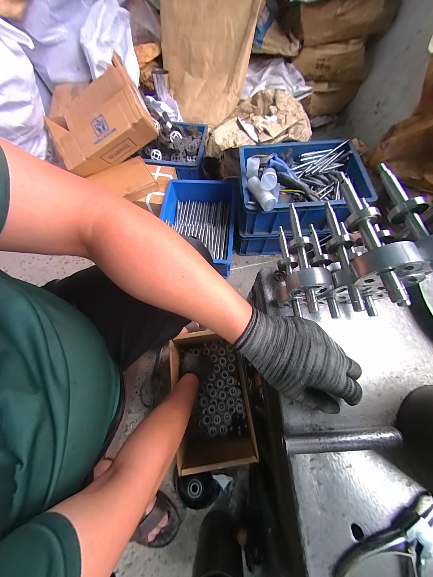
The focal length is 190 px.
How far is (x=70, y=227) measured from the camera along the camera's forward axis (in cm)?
20.0

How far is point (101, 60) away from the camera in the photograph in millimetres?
952

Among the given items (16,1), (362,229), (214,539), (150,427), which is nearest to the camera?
(362,229)

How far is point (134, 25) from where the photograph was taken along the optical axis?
1.052 metres

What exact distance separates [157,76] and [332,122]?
1039mm

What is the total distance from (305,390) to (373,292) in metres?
0.164

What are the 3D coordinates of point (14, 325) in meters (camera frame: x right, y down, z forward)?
(-0.214, 0.039, 0.204)

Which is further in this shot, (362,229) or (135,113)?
(135,113)

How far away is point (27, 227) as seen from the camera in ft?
0.593

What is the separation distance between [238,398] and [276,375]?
47.6 centimetres

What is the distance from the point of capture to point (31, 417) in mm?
212

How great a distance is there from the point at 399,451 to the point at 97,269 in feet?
1.786

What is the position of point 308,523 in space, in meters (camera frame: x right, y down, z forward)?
(0.105, 0.270, 0.221)

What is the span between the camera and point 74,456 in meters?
0.242

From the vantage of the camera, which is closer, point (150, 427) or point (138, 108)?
point (150, 427)

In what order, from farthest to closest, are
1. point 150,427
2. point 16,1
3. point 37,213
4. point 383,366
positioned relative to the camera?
point 16,1, point 150,427, point 383,366, point 37,213

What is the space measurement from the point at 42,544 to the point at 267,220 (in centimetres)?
77.3

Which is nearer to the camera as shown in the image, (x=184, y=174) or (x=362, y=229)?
(x=362, y=229)

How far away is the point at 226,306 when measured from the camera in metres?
0.248

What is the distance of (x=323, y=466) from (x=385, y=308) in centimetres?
24.4

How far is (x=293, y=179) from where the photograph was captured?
582 millimetres

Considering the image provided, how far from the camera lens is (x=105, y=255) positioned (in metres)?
0.220

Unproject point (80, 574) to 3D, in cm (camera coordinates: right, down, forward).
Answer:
(-12.5, 26.2, 17.7)
